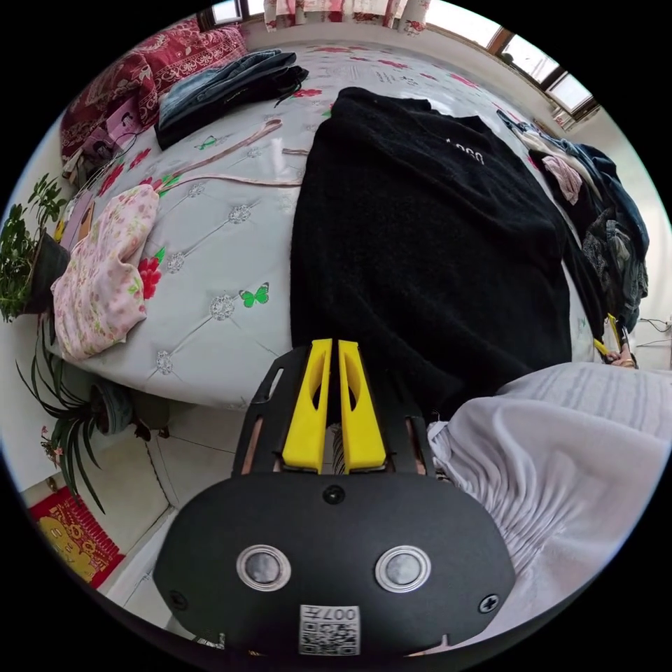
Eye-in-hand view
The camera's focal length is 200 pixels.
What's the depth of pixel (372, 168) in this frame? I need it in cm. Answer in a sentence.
The camera sees pixel (372, 168) at a depth of 29.9 centimetres.
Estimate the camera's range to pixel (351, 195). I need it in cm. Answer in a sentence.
Pixel (351, 195) appears at a camera distance of 30.1 centimetres.
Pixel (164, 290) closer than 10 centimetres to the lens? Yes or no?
no
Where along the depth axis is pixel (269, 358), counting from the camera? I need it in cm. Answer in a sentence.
Along the camera's viewing axis, pixel (269, 358) is 29.6 centimetres out.
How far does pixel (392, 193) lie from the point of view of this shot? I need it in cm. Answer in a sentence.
From the lens, pixel (392, 193) is about 30.3 centimetres away.
